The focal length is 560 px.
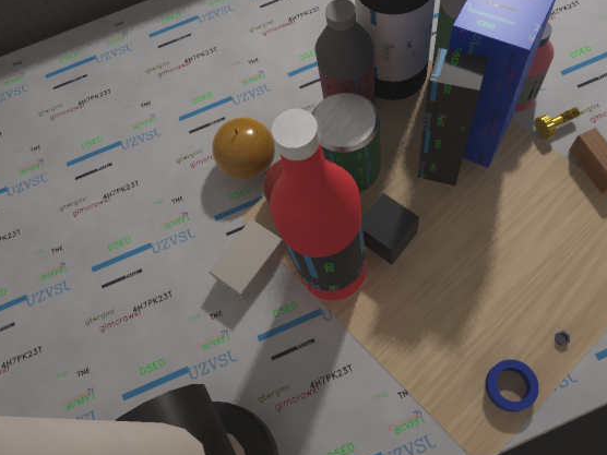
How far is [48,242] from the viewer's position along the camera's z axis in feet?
2.31

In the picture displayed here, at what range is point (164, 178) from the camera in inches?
28.22

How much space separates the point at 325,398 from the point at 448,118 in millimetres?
311

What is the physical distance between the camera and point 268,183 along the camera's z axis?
632mm

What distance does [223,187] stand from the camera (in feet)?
2.30

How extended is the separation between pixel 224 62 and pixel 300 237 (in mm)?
410

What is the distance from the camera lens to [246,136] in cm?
64.3

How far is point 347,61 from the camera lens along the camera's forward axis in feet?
1.91

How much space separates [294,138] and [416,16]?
0.30 meters

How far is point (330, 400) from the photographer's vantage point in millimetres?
592

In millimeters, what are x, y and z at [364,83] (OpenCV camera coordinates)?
(68, -161, 622)

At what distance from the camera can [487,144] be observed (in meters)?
0.62

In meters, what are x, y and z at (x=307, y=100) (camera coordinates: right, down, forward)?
(0.005, -0.166, 0.732)

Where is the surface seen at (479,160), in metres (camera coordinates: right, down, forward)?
(0.208, -0.079, 0.657)

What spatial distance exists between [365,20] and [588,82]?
306 mm

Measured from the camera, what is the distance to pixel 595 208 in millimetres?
627
